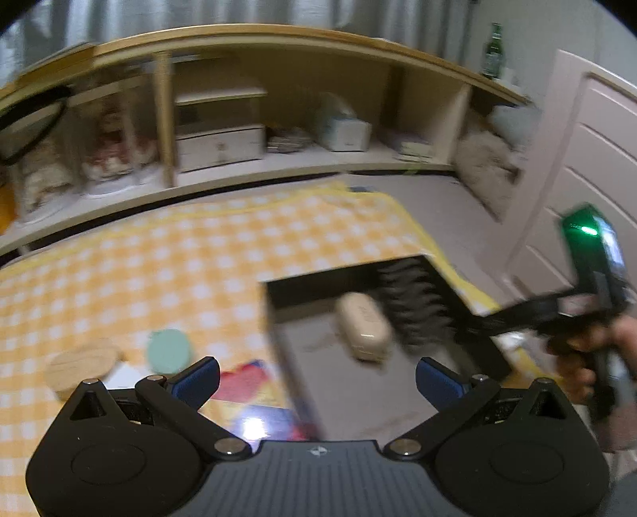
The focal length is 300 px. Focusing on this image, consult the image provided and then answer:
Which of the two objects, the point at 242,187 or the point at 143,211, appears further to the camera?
the point at 242,187

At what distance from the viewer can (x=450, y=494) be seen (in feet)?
0.138

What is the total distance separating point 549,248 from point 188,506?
1.676 feet

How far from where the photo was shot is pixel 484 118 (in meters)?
0.782

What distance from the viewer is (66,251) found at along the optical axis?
0.325 metres

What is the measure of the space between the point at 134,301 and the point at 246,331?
0.467 feet

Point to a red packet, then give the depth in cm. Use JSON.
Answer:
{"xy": [243, 383], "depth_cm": 25.5}

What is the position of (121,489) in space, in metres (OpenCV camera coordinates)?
(-0.038, 0.039, 0.038)

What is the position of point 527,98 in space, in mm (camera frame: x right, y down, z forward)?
(710, -647, 652)

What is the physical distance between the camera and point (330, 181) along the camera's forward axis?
581 mm

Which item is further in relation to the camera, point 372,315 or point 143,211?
point 143,211

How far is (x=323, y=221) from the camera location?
1.472 ft

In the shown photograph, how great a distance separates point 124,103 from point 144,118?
70 millimetres

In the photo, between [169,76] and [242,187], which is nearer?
[169,76]

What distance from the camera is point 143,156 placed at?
467mm

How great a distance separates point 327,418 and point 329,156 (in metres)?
0.563

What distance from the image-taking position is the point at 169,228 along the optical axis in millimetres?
377

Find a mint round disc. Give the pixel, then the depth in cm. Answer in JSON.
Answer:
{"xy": [169, 352], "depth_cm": 26.5}

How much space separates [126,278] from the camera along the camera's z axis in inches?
12.52
